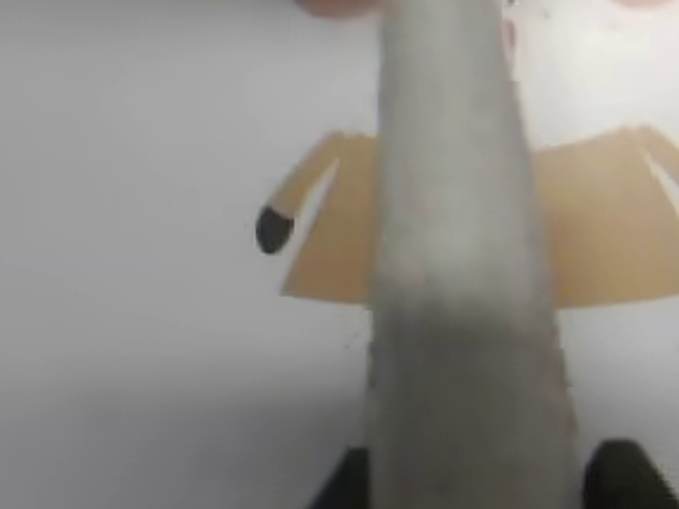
What's the distance from my viewpoint to the spot at <328, 259>? [centimetres]
Answer: 15.7 cm or so.
Measure how far the spot at <206, 450> and the spot at <276, 182> are from each other. [centimetres]
Answer: Roughly 3.7 cm in a straight line.
depth from camera for the spot at <601, 187>
[centimetres]
Answer: Its depth is about 14.8 cm.
distance camera the spot at <235, 237>
[centimetres]
Answer: Around 16.0 cm.
From the camera, how far is the spot at <190, 366>? [centimetres]
Answer: Maybe 16.2 cm.
Calculate the distance from the spot at <656, 450> to the spot at <601, 187>. [centimetres]
Answer: Around 3.5 cm.
